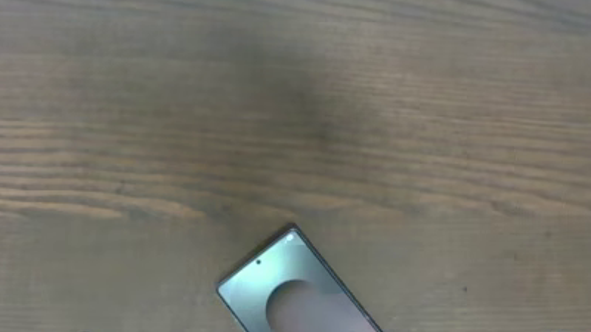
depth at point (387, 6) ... 0.47 m
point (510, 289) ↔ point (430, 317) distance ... 0.07 m
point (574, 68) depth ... 0.46 m
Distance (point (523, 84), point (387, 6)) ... 0.15 m
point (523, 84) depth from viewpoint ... 0.45 m
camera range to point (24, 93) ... 0.41 m
